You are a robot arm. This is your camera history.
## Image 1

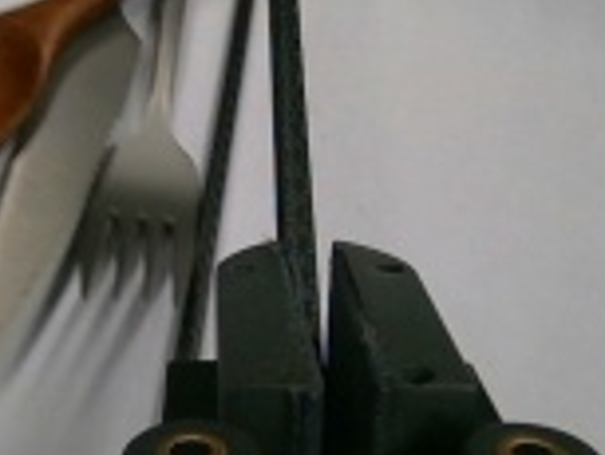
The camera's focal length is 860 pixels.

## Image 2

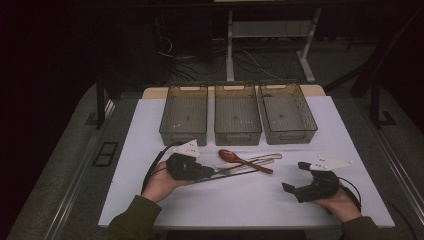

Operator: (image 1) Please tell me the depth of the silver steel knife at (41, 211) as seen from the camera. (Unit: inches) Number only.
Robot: 7
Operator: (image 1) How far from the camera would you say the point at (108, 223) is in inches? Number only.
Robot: 7
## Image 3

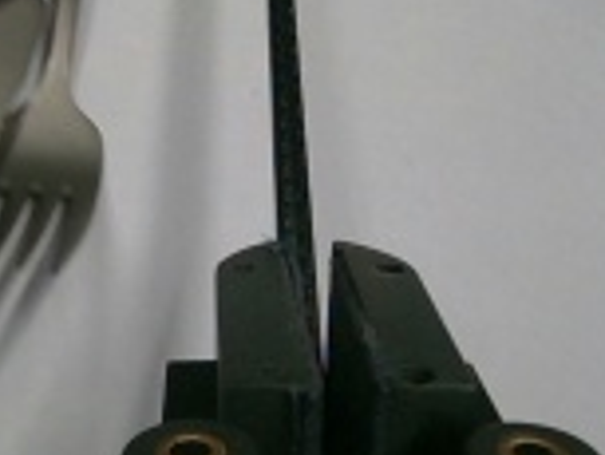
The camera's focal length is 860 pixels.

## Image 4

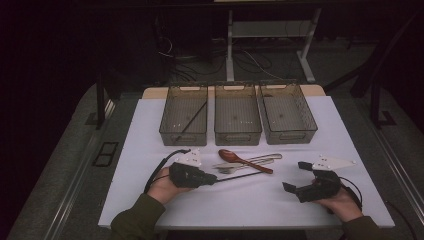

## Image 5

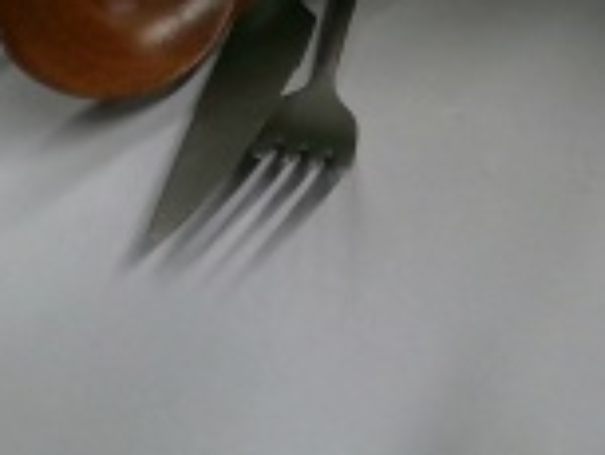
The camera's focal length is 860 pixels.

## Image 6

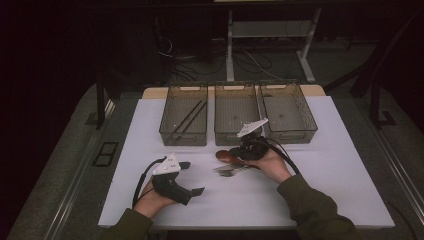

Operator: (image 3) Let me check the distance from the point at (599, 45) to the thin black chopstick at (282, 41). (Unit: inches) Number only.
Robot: 5
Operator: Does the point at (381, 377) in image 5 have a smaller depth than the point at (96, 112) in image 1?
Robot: yep
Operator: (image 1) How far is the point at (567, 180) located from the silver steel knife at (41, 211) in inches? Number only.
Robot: 5
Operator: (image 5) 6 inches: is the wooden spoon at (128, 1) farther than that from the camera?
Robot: yep
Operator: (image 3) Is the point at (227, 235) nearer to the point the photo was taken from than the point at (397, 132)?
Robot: yep
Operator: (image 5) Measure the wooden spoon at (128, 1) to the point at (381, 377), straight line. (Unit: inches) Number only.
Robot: 4
